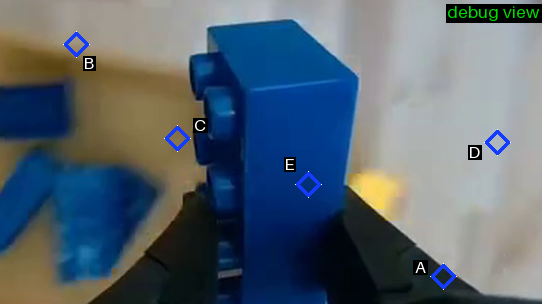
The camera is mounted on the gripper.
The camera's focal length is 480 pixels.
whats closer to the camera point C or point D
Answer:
point C
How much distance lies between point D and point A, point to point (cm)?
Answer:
approx 32 centimeters
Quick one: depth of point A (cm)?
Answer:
Its depth is about 7 centimeters.
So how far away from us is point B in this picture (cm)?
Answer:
About 28 centimeters.
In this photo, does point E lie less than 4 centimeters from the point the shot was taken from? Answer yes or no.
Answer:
no
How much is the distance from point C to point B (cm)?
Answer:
Estimated: 9 centimeters.
